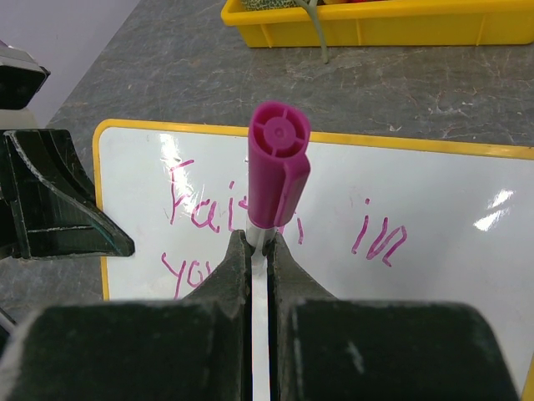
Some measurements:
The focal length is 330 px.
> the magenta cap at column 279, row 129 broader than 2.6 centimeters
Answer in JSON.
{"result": false}
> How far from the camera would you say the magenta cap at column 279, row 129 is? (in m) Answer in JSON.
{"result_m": 0.062}
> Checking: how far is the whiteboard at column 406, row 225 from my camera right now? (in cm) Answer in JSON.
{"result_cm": 17.3}
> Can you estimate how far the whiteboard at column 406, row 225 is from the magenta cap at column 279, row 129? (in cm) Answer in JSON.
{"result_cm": 13.5}
